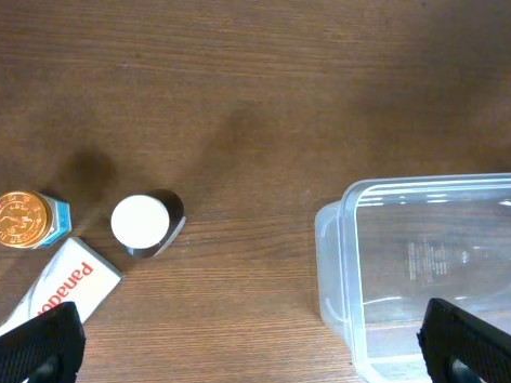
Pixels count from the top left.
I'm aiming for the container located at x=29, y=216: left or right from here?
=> left
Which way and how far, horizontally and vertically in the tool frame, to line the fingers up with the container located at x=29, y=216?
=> left 154 millimetres, then down 46 millimetres
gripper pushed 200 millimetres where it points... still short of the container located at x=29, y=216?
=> no
